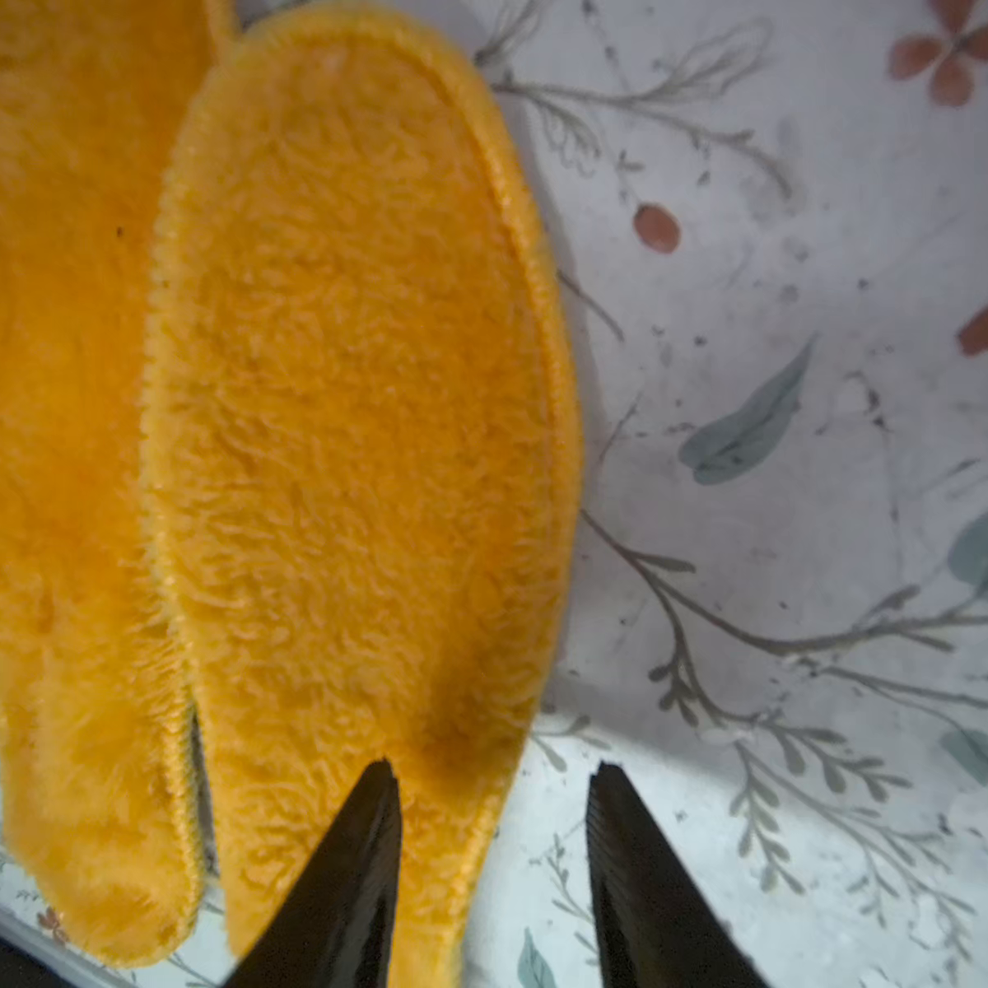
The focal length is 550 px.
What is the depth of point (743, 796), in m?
0.108
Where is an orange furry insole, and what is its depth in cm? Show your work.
Position in the image: (365, 437)
Endpoints: (146, 496), (577, 496)
Span in the image = 577 - 146 = 431 px
True span: about 7.6 cm
Distance = focal length * true span / span in the image = 550 * 7.6 / 431 = 9.7 cm
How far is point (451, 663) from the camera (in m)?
0.102
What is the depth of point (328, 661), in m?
0.103
